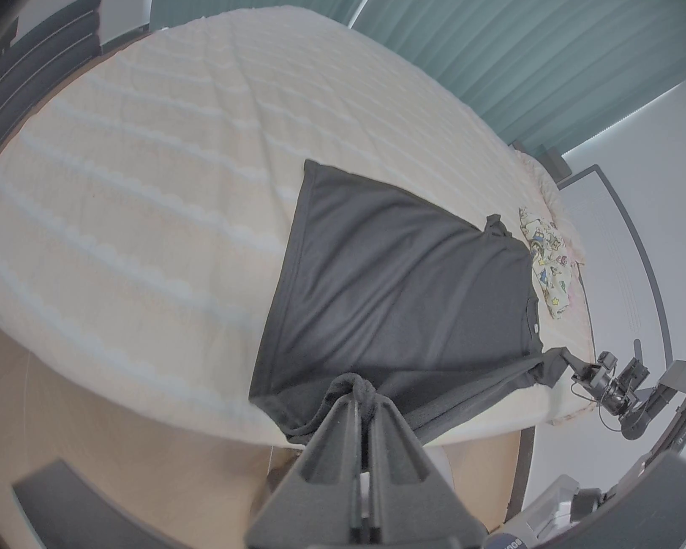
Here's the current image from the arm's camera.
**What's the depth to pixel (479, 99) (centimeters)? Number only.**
108.1

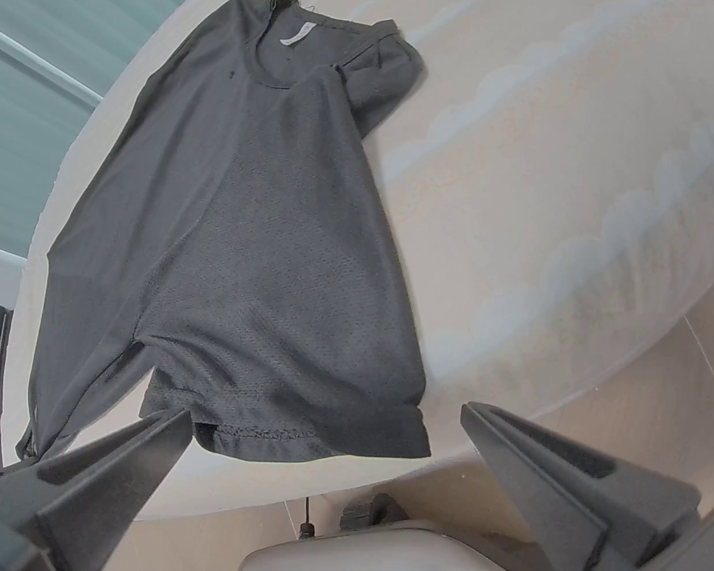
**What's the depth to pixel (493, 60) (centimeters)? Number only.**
11.7

